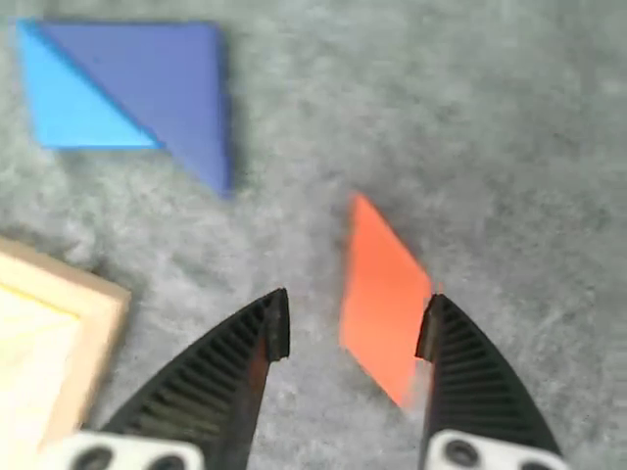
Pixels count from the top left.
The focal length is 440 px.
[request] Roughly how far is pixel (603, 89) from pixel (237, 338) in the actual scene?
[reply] Approx. 129 millimeters
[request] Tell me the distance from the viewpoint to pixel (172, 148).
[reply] Approx. 125 millimeters
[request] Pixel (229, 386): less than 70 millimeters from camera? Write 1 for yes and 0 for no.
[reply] 0
